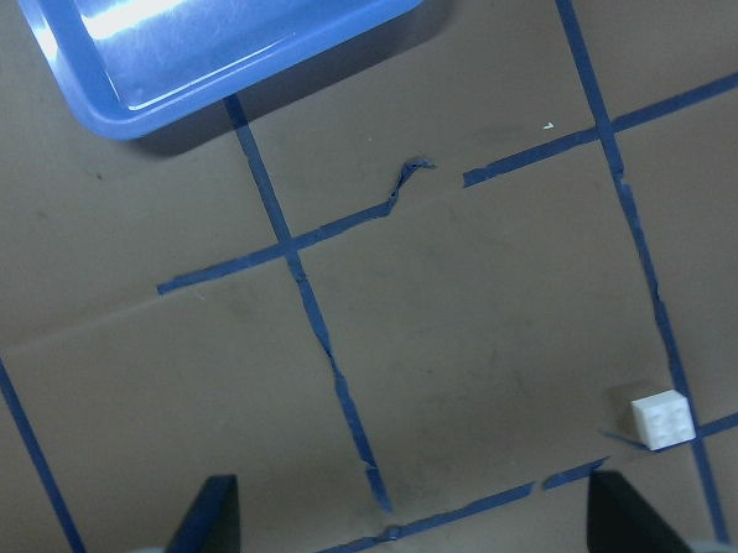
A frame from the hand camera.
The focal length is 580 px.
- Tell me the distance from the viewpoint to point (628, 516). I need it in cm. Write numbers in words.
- twelve centimetres
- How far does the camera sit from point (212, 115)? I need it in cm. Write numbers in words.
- forty-one centimetres
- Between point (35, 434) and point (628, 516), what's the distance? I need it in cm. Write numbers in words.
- forty-five centimetres
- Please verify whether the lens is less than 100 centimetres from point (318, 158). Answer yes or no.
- yes
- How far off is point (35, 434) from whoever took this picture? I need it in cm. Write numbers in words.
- forty-four centimetres
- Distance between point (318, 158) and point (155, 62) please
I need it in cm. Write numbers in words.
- thirteen centimetres
